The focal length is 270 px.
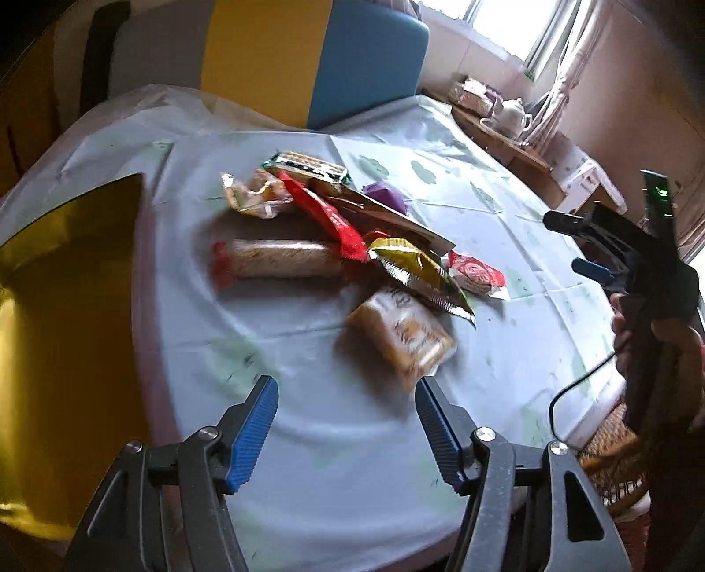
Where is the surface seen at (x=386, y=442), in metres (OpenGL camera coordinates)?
(0.028, -0.092, -0.168)

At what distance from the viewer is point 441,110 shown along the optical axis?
754 mm

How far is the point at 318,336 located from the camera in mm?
198

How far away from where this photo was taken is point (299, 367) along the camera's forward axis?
0.595 ft

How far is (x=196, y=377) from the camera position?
0.155 m

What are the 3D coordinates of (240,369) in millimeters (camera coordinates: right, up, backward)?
(-70, -41, -168)

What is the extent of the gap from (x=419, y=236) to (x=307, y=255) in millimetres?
125

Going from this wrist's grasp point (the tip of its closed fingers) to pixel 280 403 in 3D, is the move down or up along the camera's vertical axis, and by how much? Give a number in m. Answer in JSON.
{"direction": "down", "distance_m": 0.027}

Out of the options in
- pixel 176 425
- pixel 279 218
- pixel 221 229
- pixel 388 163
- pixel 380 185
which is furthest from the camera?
pixel 388 163

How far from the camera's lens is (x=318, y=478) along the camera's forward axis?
0.474 feet

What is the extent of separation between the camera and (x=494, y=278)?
278 mm

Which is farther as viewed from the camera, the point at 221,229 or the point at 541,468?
the point at 221,229

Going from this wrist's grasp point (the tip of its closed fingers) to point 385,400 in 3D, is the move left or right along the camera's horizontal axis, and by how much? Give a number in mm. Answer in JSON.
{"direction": "right", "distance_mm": 28}

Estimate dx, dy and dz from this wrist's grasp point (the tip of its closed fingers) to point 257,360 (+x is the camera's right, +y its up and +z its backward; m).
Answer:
(-0.060, -0.001, -0.044)

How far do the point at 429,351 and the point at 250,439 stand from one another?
15.2cm

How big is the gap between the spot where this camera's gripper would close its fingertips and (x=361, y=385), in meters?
0.060

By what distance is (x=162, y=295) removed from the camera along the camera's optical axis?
17.5 centimetres

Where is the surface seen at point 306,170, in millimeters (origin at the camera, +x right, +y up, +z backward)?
(-46, 160, -283)

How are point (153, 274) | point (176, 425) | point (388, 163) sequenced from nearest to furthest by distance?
point (176, 425) → point (153, 274) → point (388, 163)

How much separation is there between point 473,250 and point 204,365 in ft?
1.065

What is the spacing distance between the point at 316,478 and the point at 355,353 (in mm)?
94

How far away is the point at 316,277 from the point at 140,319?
0.142 m

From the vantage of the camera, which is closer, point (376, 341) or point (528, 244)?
point (376, 341)

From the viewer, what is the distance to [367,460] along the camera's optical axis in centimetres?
15.8

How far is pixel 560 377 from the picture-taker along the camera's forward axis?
247mm

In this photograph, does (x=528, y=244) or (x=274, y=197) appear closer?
(x=274, y=197)

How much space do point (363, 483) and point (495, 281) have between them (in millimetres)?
252
